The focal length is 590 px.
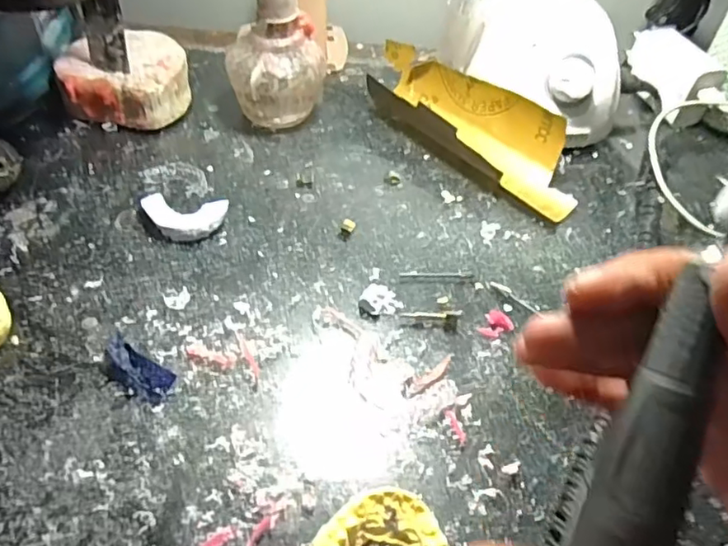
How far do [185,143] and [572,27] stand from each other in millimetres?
318

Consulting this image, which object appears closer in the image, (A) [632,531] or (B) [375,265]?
(A) [632,531]

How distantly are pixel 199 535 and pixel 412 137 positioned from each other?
0.330 m

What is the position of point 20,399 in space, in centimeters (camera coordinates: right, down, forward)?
(-17.4, 6.4, 28.6)

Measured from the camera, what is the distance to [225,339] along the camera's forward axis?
32.3 cm

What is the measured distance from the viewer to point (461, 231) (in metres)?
0.403

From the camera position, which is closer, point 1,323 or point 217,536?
point 217,536

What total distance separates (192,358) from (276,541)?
10.6cm

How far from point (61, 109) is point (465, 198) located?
1.034 ft

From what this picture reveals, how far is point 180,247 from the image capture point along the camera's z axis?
0.366 meters

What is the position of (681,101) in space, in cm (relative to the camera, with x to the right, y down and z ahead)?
(25.3, -13.7, 48.5)

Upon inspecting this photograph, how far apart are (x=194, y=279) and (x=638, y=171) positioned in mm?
341

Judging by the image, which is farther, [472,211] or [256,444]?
[472,211]

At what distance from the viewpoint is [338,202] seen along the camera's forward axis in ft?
1.346

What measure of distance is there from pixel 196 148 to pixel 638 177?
335 mm

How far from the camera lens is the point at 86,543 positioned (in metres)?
0.246

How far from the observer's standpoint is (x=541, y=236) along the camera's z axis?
40.7cm

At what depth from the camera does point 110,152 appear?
0.421 metres

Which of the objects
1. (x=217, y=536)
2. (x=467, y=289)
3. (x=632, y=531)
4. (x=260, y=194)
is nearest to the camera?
(x=632, y=531)

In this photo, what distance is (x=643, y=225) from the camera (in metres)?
0.411

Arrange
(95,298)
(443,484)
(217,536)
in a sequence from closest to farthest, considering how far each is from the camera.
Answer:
(217,536), (443,484), (95,298)

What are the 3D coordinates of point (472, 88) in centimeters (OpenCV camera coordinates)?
(8.5, -14.4, 46.4)

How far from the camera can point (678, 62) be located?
507 mm
